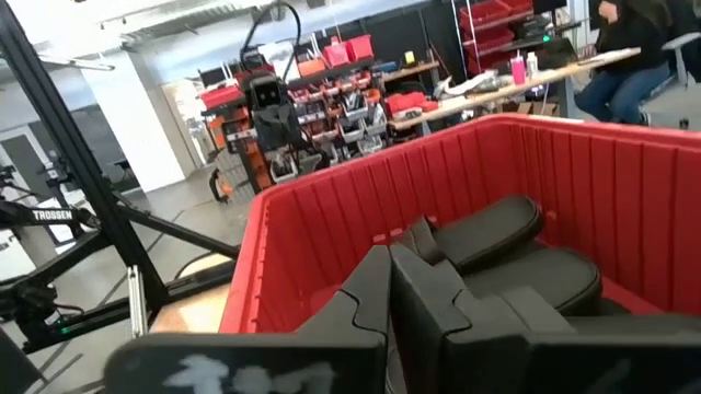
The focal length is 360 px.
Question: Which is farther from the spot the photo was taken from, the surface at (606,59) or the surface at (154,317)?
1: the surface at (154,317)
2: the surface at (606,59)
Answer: 2: the surface at (606,59)

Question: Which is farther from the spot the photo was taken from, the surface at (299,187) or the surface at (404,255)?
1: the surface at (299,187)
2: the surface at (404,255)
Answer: 1: the surface at (299,187)

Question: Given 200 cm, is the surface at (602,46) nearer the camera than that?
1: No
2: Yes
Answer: 1: No

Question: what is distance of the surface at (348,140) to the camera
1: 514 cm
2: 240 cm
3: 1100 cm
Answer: 2: 240 cm

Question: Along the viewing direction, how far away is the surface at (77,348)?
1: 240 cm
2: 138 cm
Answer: 1: 240 cm

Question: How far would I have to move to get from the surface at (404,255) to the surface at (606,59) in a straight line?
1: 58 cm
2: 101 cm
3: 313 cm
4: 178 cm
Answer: 3: 313 cm

